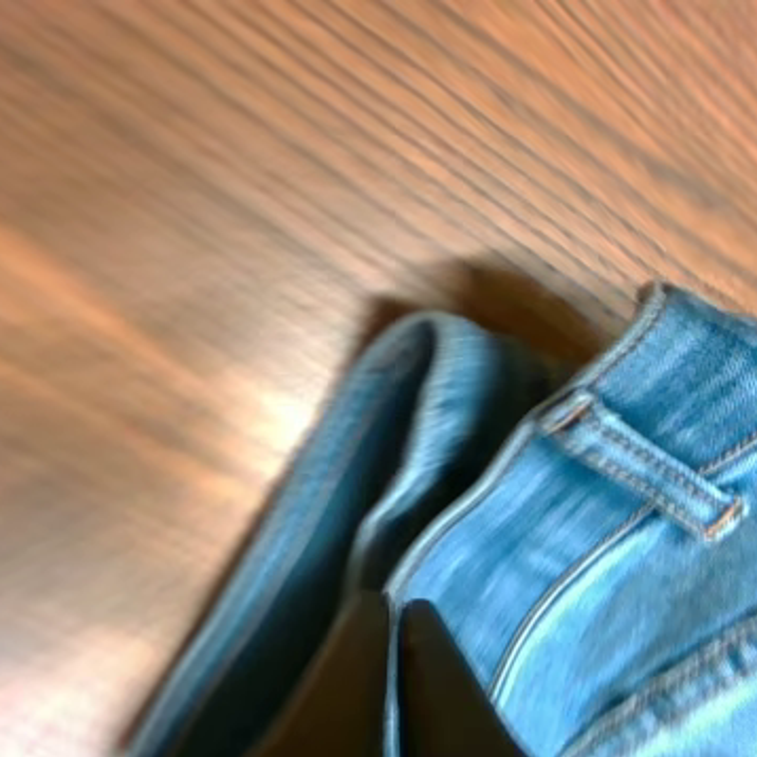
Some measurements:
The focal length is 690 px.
The forward distance from the fingertips along the tool axis to the jeans at (730, 571) is 5.3 cm.
With respect to the fingers, the jeans at (730, 571) are located on the right.
